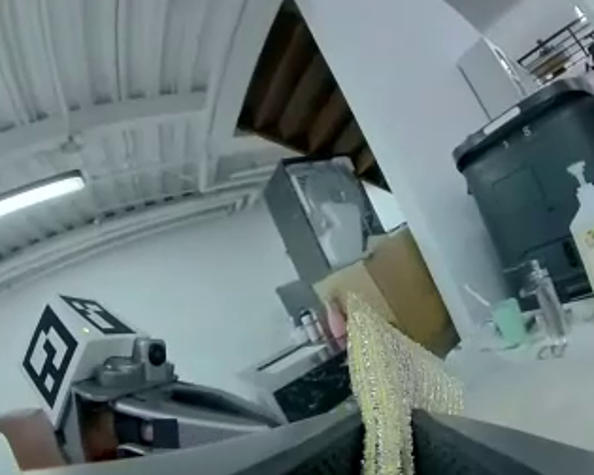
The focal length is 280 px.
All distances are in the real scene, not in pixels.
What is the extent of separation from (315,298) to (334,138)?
1807mm

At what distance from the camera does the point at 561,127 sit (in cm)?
57.0

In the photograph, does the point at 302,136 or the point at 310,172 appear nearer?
the point at 310,172

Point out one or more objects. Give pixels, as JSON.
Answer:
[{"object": "yellow-green mesh scrubber", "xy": [381, 426]}]

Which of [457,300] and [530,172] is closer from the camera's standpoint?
[530,172]

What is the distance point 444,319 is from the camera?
101.8cm

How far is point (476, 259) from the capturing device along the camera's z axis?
1.023 meters

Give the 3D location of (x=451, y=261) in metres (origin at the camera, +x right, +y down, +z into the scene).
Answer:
(0.578, 0.083, 0.973)

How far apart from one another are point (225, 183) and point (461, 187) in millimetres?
2585

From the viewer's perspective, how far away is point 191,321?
128.30 inches

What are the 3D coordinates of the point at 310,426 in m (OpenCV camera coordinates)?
(0.001, 0.061, 0.083)

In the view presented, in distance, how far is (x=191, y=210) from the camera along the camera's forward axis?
3.413 metres

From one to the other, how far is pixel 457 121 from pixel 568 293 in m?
1.131

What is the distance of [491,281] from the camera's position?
1.006 metres

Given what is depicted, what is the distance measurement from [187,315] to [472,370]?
10.664ft

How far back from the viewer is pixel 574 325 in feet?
1.246

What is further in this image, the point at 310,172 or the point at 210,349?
the point at 210,349

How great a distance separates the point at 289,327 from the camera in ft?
11.375
